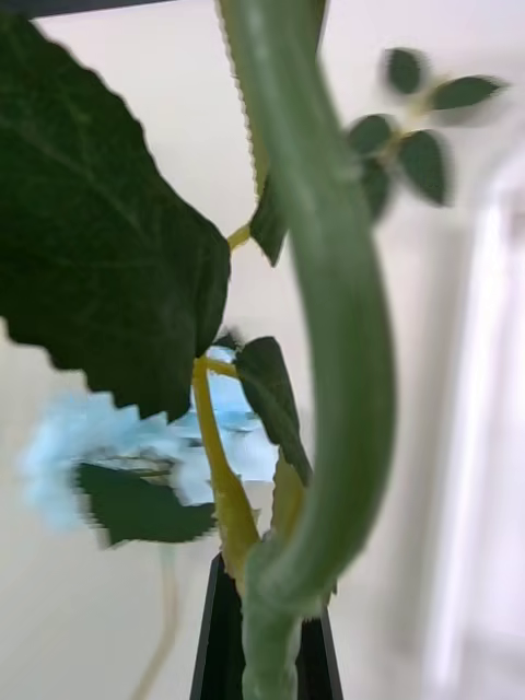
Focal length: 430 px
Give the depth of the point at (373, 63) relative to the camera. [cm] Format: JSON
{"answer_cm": 32.4}

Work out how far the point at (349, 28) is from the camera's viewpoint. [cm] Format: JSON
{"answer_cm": 33.4}

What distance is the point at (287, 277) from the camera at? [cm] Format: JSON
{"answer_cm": 32.4}

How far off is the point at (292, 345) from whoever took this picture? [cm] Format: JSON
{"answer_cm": 31.6}

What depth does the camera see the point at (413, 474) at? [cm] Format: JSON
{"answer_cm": 28.1}

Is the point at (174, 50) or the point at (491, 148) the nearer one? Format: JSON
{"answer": "point at (491, 148)"}

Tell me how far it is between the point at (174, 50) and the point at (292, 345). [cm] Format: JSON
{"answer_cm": 28.9}

